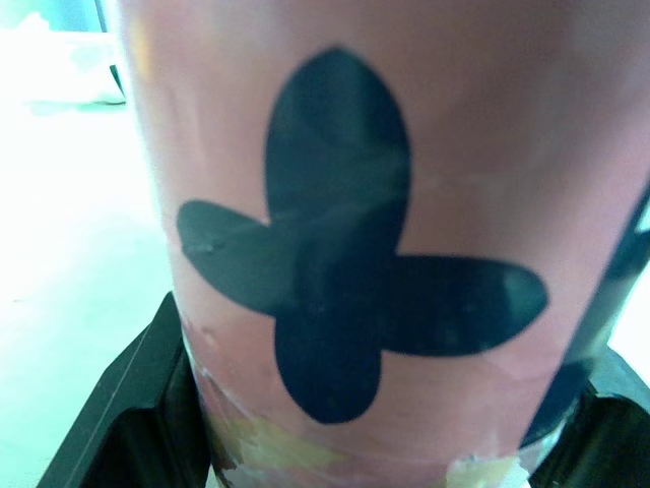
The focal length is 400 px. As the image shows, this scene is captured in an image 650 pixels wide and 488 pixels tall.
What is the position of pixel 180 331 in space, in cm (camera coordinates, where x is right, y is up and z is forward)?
(-2.5, -1.5, 6.8)

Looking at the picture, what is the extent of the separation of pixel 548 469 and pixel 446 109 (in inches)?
2.56

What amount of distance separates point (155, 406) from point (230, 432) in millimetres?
12

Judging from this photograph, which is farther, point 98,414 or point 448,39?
point 98,414

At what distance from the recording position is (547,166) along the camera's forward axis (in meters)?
0.043

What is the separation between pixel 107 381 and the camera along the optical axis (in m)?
0.062

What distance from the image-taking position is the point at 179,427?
0.207 feet

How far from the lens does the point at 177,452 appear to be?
6.4cm

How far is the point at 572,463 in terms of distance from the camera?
66 millimetres

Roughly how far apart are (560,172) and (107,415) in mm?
68

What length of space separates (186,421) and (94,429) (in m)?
0.013

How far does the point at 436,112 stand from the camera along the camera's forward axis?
40mm

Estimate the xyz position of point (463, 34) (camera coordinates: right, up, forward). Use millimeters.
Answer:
(13, 20, 37)

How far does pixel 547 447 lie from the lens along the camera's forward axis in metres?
0.065

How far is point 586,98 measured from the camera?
0.041 m

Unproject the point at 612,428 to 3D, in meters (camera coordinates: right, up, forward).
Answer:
(0.045, -0.029, 0.061)

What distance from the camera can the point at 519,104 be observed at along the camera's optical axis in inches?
1.56
